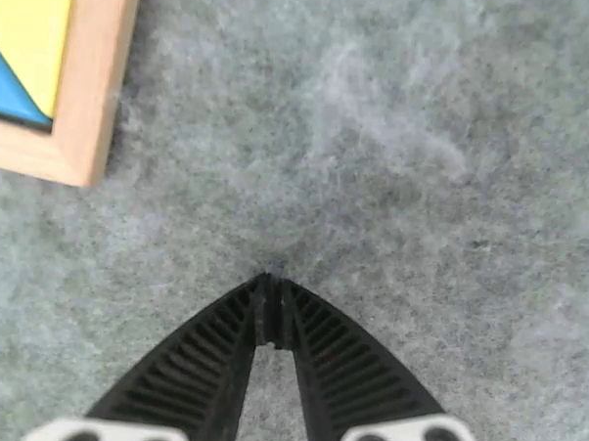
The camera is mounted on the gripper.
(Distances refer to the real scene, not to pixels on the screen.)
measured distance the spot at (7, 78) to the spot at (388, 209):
3.6 in
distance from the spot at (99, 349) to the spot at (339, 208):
2.9 in
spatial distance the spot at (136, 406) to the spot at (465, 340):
3.5 in
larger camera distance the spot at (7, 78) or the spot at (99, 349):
The spot at (99, 349)
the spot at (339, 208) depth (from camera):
4.5 in
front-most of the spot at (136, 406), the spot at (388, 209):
The spot at (136, 406)
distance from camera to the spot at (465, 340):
4.9 in
